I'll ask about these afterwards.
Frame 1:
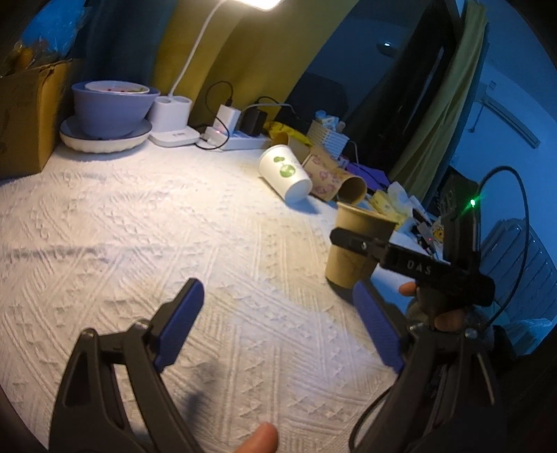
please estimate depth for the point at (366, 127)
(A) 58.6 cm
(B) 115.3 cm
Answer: (B)
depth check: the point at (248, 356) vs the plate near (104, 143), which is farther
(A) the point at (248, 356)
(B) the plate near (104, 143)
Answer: (B)
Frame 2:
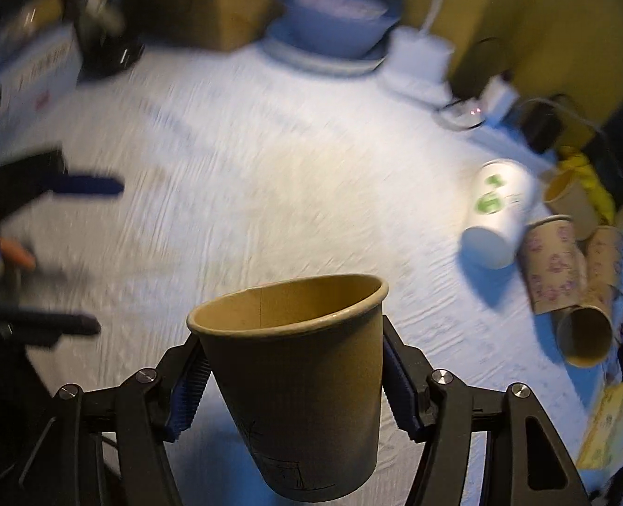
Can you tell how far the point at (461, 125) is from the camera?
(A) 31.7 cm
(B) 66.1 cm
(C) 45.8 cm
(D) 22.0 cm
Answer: (A)
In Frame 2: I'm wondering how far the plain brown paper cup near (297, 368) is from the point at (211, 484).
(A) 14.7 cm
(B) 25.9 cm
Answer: (A)
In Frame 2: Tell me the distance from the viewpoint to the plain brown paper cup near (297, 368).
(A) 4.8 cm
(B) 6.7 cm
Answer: (B)
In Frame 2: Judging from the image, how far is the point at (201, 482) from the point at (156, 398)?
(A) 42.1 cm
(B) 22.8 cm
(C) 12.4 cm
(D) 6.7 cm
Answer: (C)
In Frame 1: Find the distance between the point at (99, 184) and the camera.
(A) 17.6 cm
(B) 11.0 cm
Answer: (A)
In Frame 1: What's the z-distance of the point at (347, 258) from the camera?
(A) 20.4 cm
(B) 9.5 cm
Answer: (A)
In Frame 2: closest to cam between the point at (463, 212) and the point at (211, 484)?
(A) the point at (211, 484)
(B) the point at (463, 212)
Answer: (A)
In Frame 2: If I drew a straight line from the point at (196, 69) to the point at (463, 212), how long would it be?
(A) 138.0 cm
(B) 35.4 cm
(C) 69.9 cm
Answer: (B)
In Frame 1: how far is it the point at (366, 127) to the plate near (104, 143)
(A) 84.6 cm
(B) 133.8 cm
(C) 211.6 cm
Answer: (B)
